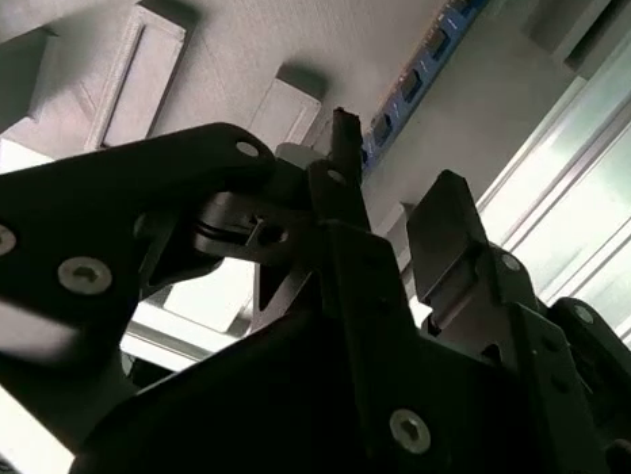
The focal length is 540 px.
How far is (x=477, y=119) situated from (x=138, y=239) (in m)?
0.139

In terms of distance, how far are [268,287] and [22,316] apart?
0.172 feet

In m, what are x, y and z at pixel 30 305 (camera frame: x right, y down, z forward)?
(-0.033, 0.008, 0.064)

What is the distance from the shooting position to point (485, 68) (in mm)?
176

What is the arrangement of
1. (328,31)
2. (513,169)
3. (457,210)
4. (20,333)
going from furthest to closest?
(513,169), (328,31), (457,210), (20,333)

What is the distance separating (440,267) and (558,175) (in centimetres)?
9.9

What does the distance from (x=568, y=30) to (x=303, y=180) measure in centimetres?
9.5

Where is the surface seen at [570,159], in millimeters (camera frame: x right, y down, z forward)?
(98, -30, 198)

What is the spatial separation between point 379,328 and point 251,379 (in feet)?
0.065

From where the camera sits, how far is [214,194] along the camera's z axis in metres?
0.099

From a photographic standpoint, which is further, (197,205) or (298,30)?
(298,30)

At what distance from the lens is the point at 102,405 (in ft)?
0.220

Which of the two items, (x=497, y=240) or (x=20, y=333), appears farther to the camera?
(x=497, y=240)

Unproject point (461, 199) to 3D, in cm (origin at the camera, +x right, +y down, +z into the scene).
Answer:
(3.8, -1.0, 13.7)

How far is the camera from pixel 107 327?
0.067 m

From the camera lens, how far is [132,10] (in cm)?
16.2

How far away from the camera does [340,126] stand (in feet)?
0.450

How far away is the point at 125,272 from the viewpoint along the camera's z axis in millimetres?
73

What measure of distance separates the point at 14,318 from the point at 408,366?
4.9cm

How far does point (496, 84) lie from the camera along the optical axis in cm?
17.9

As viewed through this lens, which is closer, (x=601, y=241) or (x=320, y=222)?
(x=320, y=222)

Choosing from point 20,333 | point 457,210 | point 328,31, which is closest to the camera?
point 20,333

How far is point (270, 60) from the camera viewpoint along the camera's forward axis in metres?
0.179
